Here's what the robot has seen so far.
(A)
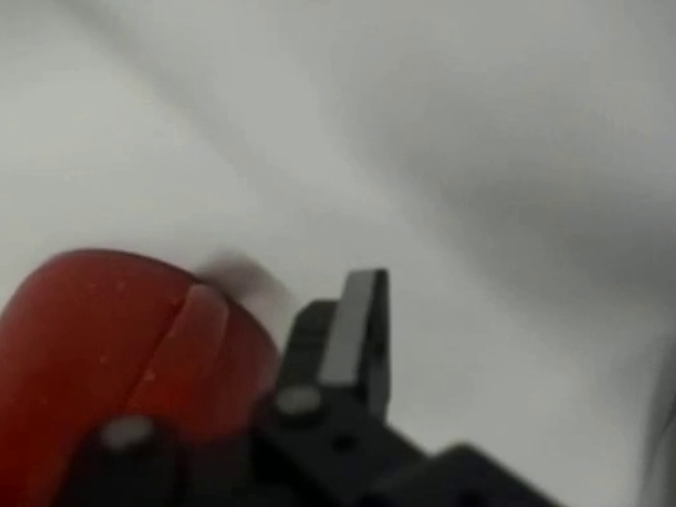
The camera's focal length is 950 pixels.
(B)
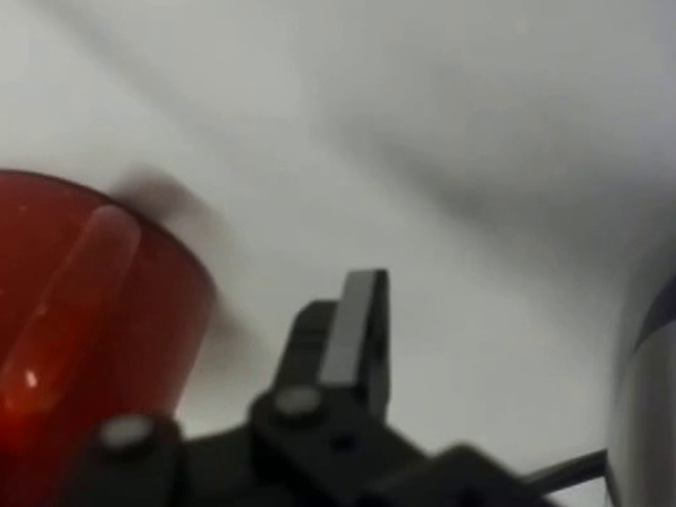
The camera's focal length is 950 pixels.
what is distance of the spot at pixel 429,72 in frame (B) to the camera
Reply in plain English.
The spot at pixel 429,72 in frame (B) sits 17.9 centimetres from the camera.

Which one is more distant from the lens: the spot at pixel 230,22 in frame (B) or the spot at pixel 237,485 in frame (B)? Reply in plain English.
Between the spot at pixel 230,22 in frame (B) and the spot at pixel 237,485 in frame (B), the greater distance from the camera belongs to the spot at pixel 230,22 in frame (B).

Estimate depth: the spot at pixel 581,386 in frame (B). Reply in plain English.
The depth of the spot at pixel 581,386 in frame (B) is 26.5 centimetres.

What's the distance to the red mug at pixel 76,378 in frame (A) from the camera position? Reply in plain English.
Relative to the camera, the red mug at pixel 76,378 in frame (A) sits at a depth of 25.0 centimetres.

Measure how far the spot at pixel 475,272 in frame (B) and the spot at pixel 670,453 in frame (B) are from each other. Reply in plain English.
Measured in 3D, the distance from the spot at pixel 475,272 in frame (B) to the spot at pixel 670,453 in frame (B) is 7.3 centimetres.

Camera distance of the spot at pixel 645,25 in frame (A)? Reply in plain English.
The distance between the lens and the spot at pixel 645,25 in frame (A) is 16.7 centimetres.

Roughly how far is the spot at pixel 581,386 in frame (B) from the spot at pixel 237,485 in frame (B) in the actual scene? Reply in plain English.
Measured in 3D, the distance from the spot at pixel 581,386 in frame (B) to the spot at pixel 237,485 in frame (B) is 17.0 centimetres.

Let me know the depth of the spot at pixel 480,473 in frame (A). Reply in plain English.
Along the camera's viewing axis, the spot at pixel 480,473 in frame (A) is 9.6 centimetres out.

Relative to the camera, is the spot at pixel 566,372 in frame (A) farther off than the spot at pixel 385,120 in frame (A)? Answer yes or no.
Yes

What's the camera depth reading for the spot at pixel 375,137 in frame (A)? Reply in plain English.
The spot at pixel 375,137 in frame (A) lies at roughly 21.1 centimetres from the camera.

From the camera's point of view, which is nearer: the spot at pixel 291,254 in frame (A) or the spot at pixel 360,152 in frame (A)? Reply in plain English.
In the depth comparison of the spot at pixel 291,254 in frame (A) and the spot at pixel 360,152 in frame (A), the closer one is the spot at pixel 360,152 in frame (A).

